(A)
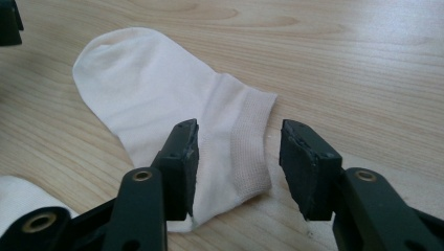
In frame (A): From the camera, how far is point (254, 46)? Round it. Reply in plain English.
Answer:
Roughly 17 cm from the viewpoint.
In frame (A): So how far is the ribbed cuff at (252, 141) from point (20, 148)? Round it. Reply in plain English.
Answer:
Best guess: 17 cm.
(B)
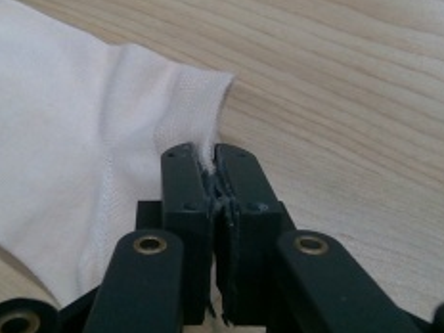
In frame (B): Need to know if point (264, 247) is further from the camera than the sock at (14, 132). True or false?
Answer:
False
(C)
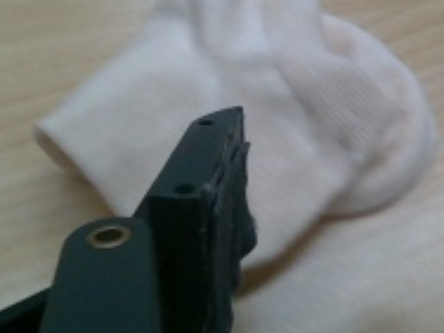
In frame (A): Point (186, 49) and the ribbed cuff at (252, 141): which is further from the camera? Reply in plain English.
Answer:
That would be point (186, 49).
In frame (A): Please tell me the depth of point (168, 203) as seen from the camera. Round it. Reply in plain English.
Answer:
Close to 7 cm.
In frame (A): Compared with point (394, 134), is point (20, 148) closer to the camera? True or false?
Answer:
False
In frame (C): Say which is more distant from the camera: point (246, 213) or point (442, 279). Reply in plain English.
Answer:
I think point (442, 279).
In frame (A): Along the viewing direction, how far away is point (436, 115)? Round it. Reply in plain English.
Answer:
Point (436, 115) sits about 12 cm away.
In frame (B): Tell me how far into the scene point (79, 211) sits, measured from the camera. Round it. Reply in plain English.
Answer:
Close to 12 cm.
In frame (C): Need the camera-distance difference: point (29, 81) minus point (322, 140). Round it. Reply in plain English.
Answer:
3 cm more distance.
